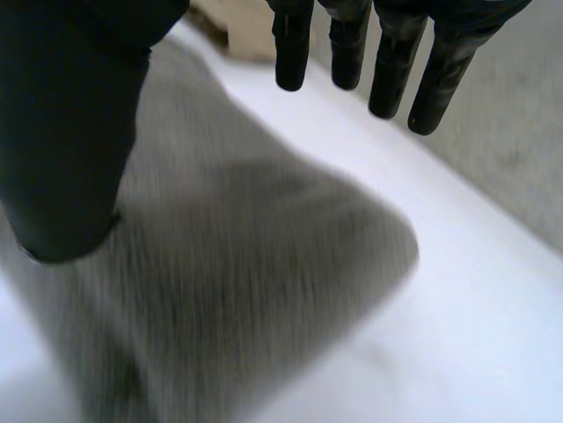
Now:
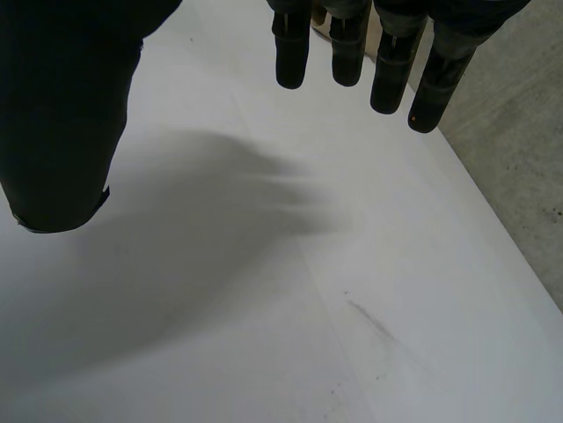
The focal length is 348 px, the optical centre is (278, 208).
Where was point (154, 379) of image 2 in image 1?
out of view
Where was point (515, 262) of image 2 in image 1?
[493, 217]
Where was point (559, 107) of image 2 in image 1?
[481, 59]
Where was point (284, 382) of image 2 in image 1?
out of view
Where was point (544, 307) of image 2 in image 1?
[535, 252]
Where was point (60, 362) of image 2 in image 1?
out of view
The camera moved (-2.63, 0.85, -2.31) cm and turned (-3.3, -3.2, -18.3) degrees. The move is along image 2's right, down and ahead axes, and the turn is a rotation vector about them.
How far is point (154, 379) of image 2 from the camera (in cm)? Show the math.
Same point in image 1: out of view, so can't triangulate
Depth by eye ~ 11.9 cm
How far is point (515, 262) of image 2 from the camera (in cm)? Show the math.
Same point in image 1: (493, 217)
Lens distortion: small
Corrected for the turn = (493, 217) rotated by (3.3, 3.2, 18.3) degrees = (508, 270)
Shift in y = 270 - 262 = 8 px, too small to triangulate
Depth by eye ~ 51.5 cm
